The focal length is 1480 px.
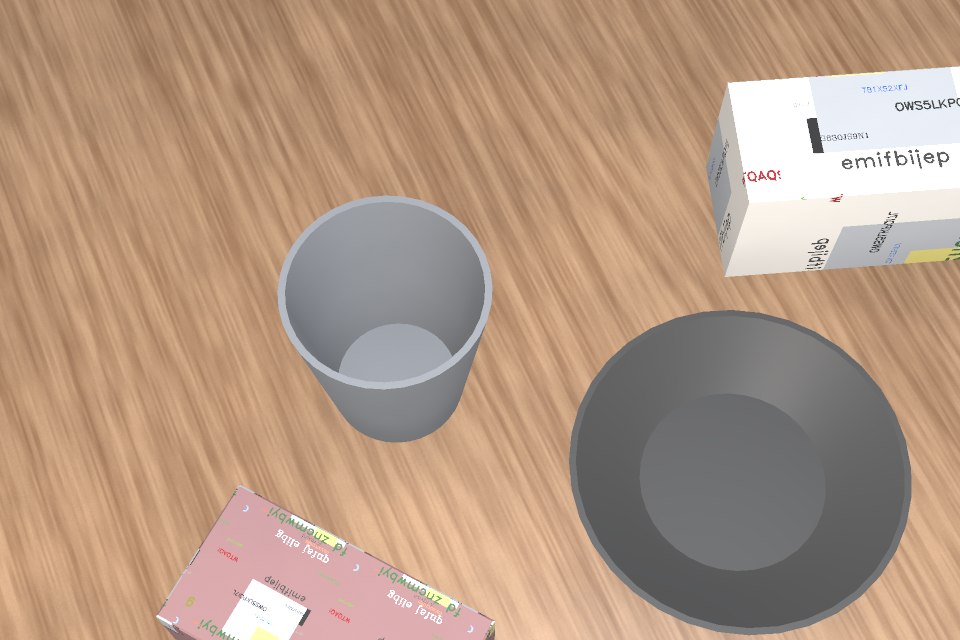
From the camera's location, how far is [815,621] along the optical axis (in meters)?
0.615

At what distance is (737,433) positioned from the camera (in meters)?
0.672

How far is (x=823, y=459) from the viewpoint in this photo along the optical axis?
26.21 inches

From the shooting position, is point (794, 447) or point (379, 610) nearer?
point (379, 610)

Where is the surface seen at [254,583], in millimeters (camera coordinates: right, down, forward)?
(-87, 102, 573)

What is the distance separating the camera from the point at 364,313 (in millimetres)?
680

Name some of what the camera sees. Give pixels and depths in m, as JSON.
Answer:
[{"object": "plate", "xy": [740, 472], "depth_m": 0.664}, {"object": "cup", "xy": [387, 311], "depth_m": 0.685}]

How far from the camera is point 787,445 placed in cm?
66.9

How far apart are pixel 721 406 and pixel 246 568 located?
0.233 metres

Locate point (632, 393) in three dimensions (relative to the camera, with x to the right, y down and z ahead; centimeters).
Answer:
(6.9, 3.3, 66.9)

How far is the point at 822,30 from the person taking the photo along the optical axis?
2.520 ft

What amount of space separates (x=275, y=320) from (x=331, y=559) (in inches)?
6.28

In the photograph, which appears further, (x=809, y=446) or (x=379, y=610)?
(x=809, y=446)

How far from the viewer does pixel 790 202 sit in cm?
64.4

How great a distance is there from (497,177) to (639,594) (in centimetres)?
22.4

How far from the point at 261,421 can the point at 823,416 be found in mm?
256

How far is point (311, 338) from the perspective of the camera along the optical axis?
2.088 feet

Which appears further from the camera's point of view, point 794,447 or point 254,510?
point 794,447
